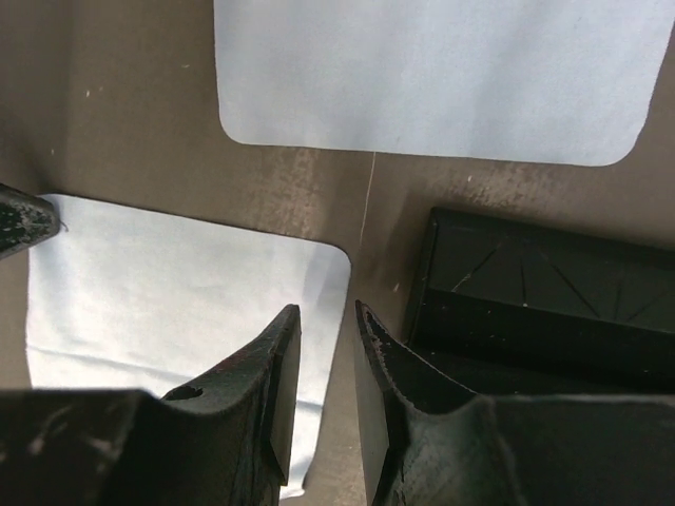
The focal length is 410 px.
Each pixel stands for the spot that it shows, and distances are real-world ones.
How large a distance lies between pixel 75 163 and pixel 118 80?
0.123 ft

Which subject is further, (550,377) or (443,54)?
(550,377)

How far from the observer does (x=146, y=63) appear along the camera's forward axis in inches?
5.59

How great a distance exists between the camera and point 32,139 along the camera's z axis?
0.156m

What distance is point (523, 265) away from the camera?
0.122m

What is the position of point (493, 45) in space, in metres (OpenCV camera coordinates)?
(0.049, -0.066, 0.128)

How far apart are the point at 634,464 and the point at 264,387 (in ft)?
0.203

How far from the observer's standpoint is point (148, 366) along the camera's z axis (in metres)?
0.184

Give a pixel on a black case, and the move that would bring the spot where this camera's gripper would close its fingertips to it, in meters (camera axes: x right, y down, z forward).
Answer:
(548, 286), offset (0.066, -0.011, -0.028)

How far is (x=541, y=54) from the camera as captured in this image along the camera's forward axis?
0.127 metres

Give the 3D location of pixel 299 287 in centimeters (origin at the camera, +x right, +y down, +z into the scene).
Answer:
(-1.5, 1.2, 16.3)

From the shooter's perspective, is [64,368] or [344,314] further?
[64,368]

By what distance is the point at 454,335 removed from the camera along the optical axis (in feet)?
0.523

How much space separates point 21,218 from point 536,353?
198 millimetres

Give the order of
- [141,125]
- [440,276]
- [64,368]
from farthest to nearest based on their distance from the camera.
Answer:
1. [64,368]
2. [141,125]
3. [440,276]

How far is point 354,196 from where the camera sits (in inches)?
5.86

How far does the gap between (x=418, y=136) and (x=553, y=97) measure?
0.044 metres

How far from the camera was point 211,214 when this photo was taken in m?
0.157
